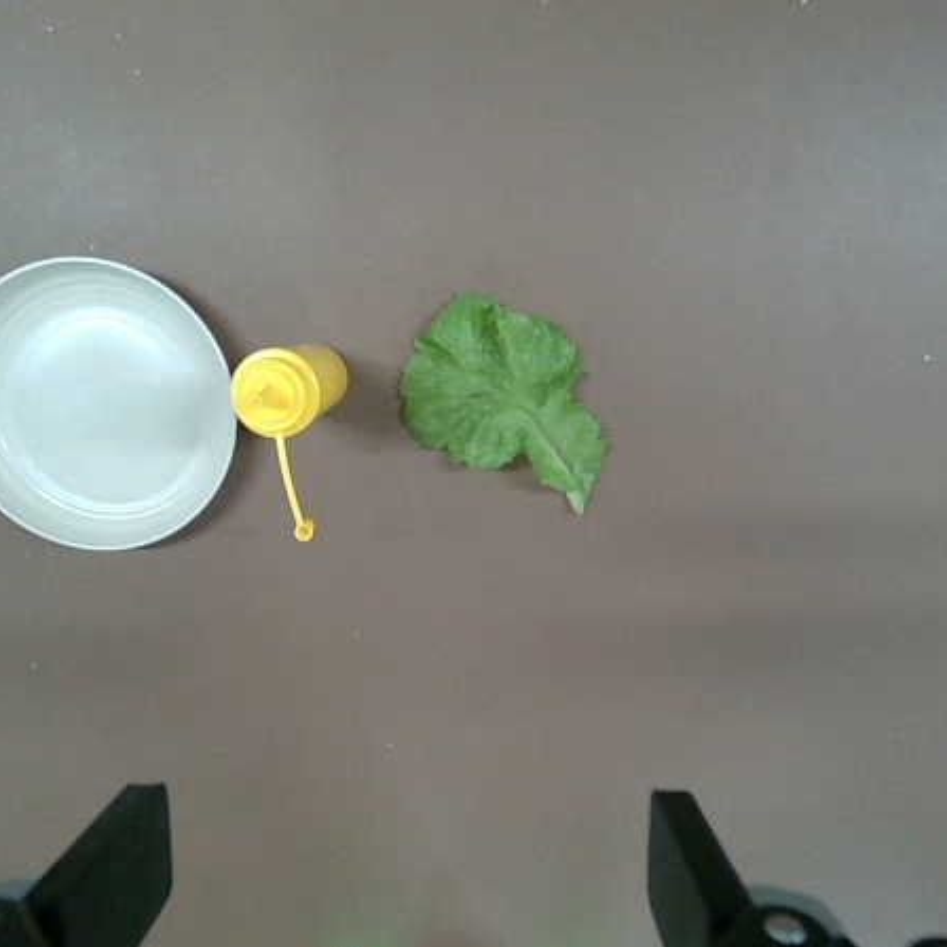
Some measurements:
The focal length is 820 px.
1. Should a gripper that must stay clear of the leaf at pixel x=491, y=370 avoid moving right from the yellow bottle at pixel x=284, y=390, as seen by the camera?
yes
2. If the yellow bottle at pixel x=284, y=390 and the leaf at pixel x=491, y=370 swapped places, which one would move leftward in the picture, the yellow bottle at pixel x=284, y=390 or the leaf at pixel x=491, y=370?
the leaf
